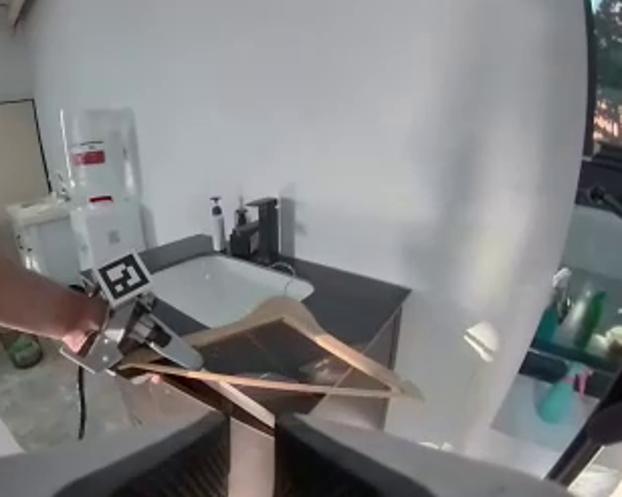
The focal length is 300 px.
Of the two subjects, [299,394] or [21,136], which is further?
[21,136]

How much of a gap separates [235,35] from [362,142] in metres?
0.515

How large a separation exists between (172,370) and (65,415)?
49.85 inches

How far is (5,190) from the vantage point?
2.060m

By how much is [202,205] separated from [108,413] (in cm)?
104.7

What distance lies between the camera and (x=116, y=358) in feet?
1.061

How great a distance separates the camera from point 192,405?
50.1 cm

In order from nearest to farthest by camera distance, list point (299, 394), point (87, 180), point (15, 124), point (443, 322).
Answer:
point (299, 394)
point (443, 322)
point (87, 180)
point (15, 124)

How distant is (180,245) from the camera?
39.58 inches

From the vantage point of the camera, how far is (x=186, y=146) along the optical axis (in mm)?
1032

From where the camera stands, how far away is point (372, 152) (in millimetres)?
699

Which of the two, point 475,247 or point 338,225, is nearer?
point 475,247

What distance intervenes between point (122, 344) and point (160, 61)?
112.6 cm

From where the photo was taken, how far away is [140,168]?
4.096ft

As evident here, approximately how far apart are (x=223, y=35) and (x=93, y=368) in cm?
95.8

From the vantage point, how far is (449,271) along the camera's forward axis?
67.9 centimetres

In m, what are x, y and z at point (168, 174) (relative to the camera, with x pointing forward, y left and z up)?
(1.140, 0.572, 0.310)

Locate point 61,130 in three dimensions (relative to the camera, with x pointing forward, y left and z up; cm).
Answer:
(176.2, 184.3, 94.1)

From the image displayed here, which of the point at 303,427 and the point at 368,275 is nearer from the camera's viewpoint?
the point at 303,427

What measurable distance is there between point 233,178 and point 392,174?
511 mm

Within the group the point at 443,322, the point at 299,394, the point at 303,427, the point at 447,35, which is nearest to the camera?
the point at 303,427

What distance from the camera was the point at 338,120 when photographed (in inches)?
28.25

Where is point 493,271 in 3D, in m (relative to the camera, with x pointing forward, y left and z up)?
(0.627, -0.394, -0.046)
